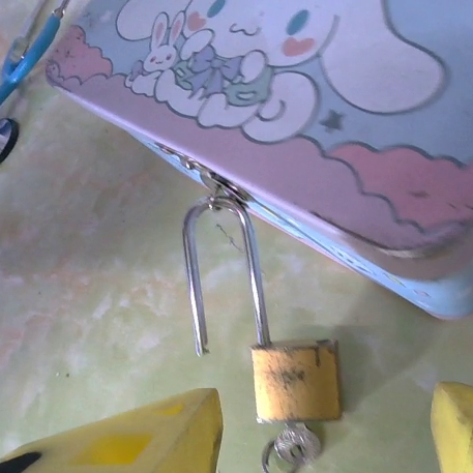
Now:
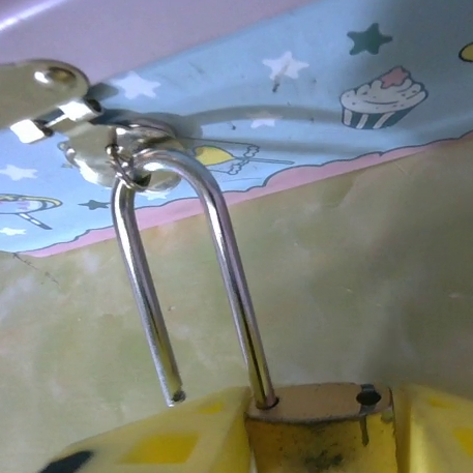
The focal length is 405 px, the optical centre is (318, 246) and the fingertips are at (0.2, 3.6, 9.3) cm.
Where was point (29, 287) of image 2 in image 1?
[238, 268]
